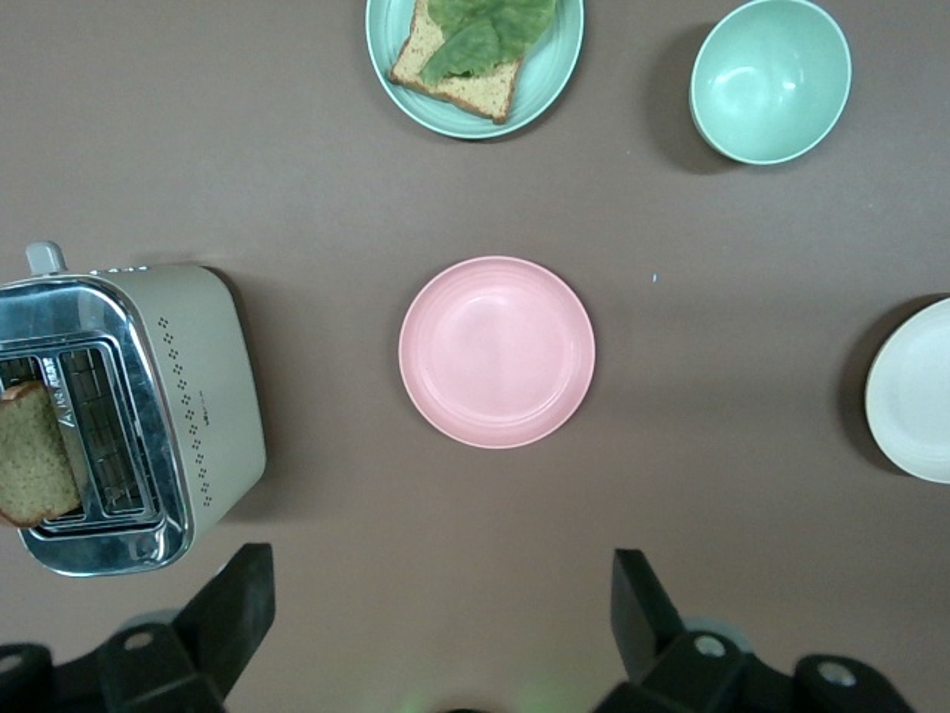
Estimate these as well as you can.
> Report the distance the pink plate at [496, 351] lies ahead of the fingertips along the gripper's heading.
445mm.
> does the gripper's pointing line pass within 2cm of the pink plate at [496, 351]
No.
